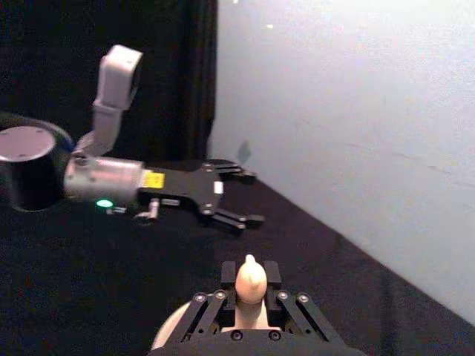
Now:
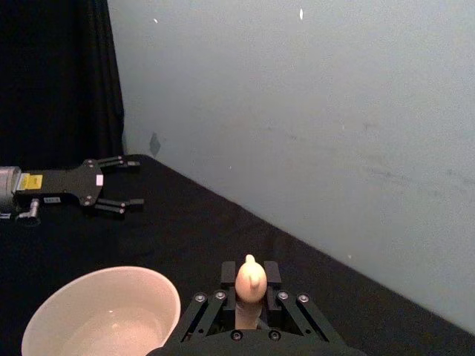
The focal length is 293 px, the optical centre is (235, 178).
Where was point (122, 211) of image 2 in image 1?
[241, 226]
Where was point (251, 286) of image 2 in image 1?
moved
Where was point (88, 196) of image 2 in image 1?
[208, 204]
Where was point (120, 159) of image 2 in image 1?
[236, 167]
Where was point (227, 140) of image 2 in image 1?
[337, 160]
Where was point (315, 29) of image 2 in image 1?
out of view
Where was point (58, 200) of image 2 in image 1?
[176, 203]
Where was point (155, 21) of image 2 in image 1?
[268, 26]
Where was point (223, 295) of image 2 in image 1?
on the gripper
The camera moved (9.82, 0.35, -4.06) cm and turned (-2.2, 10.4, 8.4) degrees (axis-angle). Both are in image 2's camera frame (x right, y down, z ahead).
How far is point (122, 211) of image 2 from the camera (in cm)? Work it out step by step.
Same point in image 1: (241, 226)
Lens distortion: small
Corrected for the turn = (241, 226) rotated by (2.2, -10.4, -8.4) degrees = (194, 217)
Parallax in x = 194 - 122 = 72 px
Pixels from centre = 194 - 235 = -41 px
Depth = (focal length * move right - pixels from centre * move ahead) / parallax = (293 * 9.82 - (-41) * (-4.06)) / 72 = (2877.26 - 166.46) / 72 = 2710.8 / 72 = 37.7 cm
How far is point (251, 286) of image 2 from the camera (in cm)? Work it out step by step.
Same point in image 1: it moved, so can't triangulate
Depth ~ 14.1 cm
